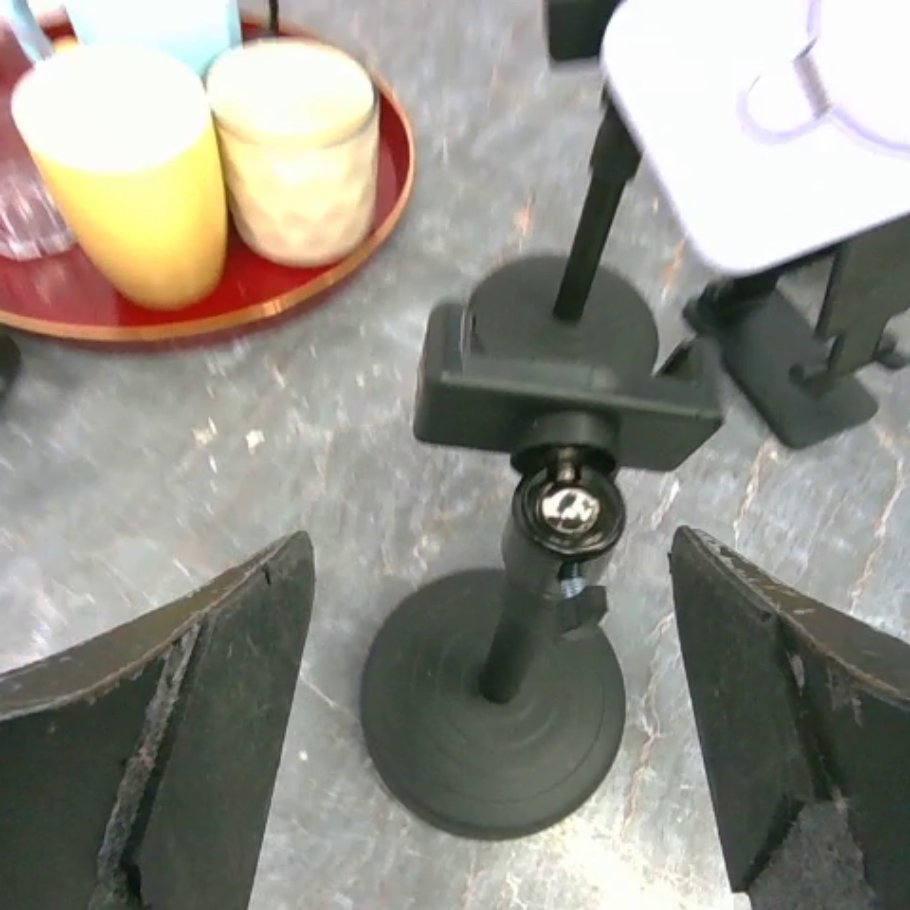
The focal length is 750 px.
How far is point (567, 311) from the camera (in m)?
0.407
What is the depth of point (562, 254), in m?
0.471
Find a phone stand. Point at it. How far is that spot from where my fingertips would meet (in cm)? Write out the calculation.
Where the fingertips would meet: pixel (493, 551), depth ~ 14.9 cm
Phone stand: pixel (493, 692), depth ~ 29.3 cm
Ahead = object depth - fingertip depth = 29.3 - 14.9 = 14.4 cm
Right of the fingertips ~ -0.1 cm
Down from the fingertips ~ 7.4 cm
Distance = sqrt(ahead**2 + right**2 + down**2) = sqrt(14.4**2 + (-0.1)**2 + 7.4**2) = 16.2 cm
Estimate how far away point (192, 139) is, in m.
0.328
